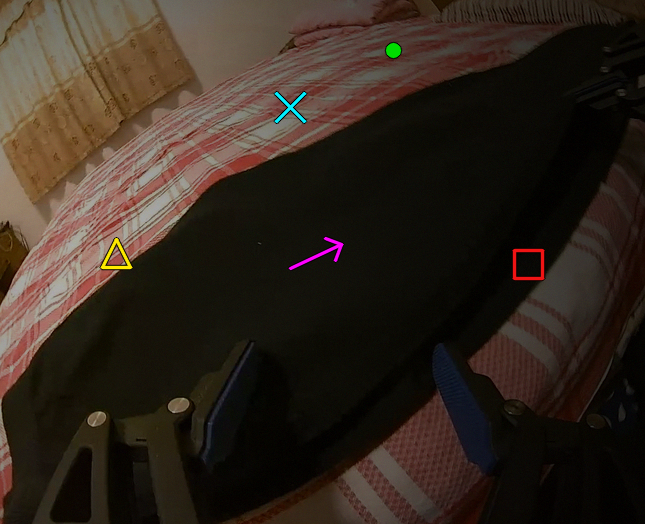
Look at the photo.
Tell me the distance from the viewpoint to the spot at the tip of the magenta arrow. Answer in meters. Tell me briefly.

0.134 m.

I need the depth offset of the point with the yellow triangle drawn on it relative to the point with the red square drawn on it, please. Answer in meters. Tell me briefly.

0.128 m, approximately.

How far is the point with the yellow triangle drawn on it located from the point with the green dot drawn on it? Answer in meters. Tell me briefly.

Around 0.570 m, point to point.

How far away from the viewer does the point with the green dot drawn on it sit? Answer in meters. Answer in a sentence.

That's 0.478 m.

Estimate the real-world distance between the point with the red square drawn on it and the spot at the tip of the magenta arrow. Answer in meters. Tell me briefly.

Approximately 0.091 m.

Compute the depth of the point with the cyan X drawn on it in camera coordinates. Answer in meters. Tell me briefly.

0.362 m from the camera.

